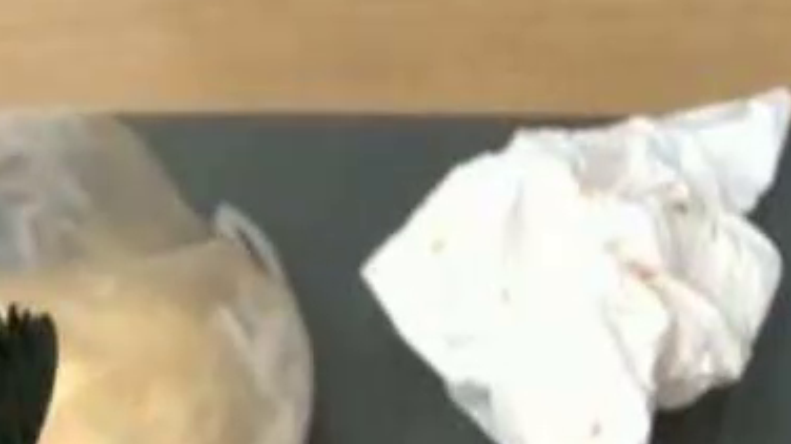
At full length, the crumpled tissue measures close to 117 millimetres.
